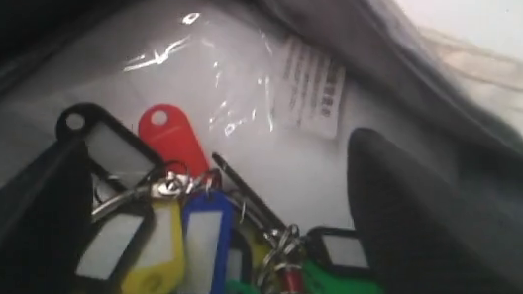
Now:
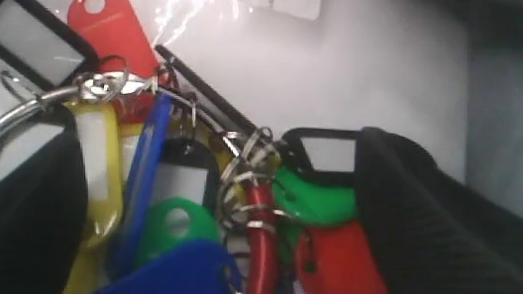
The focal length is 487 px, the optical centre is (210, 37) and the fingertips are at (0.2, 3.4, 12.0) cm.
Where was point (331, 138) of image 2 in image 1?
[345, 236]
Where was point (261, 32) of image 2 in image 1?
[291, 144]
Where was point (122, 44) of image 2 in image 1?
[181, 150]
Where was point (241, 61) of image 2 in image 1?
[272, 167]
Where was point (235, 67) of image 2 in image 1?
[267, 172]
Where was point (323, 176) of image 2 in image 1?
[340, 269]
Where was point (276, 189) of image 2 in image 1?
[306, 278]
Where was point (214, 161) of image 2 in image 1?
[247, 245]
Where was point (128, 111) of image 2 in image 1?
[185, 203]
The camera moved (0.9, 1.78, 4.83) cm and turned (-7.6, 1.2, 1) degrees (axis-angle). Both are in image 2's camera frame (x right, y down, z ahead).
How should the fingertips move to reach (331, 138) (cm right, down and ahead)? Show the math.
Match in image 1: (345, 236)
Lens distortion: small, but the parallax is too slight for a reliable depth
Depth: about 14.8 cm
Right of the camera = (x - centre x) * depth / focal length = (331 - 210) * 14.8 / 487 = 3.7 cm
Down from the camera = (y - centre y) * depth / focal length = (138 - 37) * 14.8 / 487 = 3.1 cm
From the fingertips = (right, down, depth) - fingertips = (3.7, 3.1, 14.8) - (0.2, 3.4, 12.0) = (3.5, -0.3, 2.8) cm
Is that point where the fingertips would close? no
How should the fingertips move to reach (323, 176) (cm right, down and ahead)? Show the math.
Match in image 1: (340, 269)
Lens distortion: too large to triangulate
Depth: about 13.8 cm
Right of the camera = (x - centre x) * depth / focal length = (323 - 210) * 13.8 / 487 = 3.2 cm
Down from the camera = (y - centre y) * depth / focal length = (176 - 37) * 13.8 / 487 = 3.9 cm
From the fingertips = (right, down, depth) - fingertips = (3.2, 3.9, 13.8) - (0.2, 3.4, 12.0) = (3.0, 0.5, 1.8) cm
Is that point where the fingertips would close? maybe
